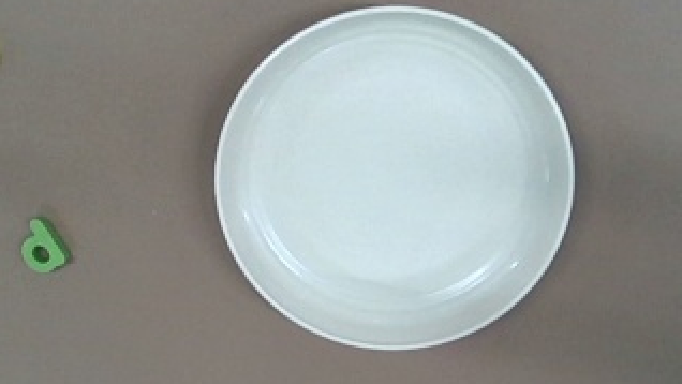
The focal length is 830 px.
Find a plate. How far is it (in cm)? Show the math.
Position in the image: (393, 161)
Opposite edges: (215, 178), (573, 178)
Apparent span = 573 - 215 = 358 px
True span ~ 19.8 cm
Distance from the camera = focal length * true span / apparent span = 830 * 19.8 / 358 = 45.9 cm
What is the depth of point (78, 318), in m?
0.53
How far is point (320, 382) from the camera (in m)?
0.53
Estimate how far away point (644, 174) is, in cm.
47.5
